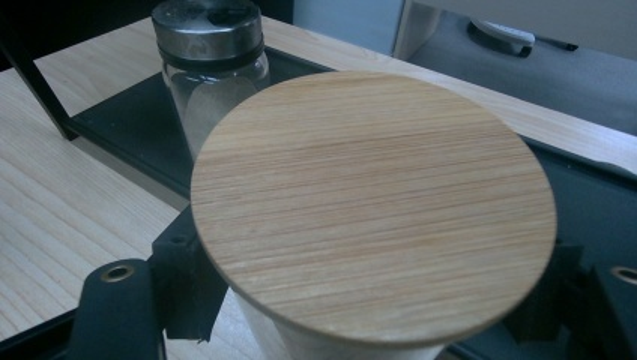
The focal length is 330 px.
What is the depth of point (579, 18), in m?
1.106
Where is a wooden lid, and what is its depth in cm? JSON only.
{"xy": [374, 210], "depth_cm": 6.8}
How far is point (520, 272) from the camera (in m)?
0.060
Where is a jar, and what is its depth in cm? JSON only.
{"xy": [209, 33], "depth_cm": 14.3}
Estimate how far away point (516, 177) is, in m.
0.075
